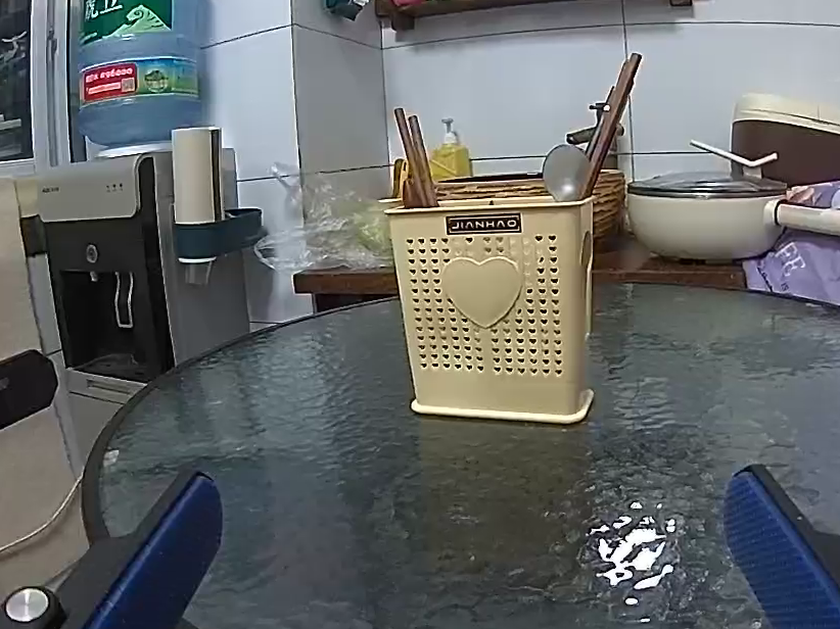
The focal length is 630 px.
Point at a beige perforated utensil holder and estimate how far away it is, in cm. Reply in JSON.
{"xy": [490, 273], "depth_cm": 43.0}
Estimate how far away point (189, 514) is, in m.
0.099
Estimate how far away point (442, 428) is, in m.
0.453
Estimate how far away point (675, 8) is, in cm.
126.3
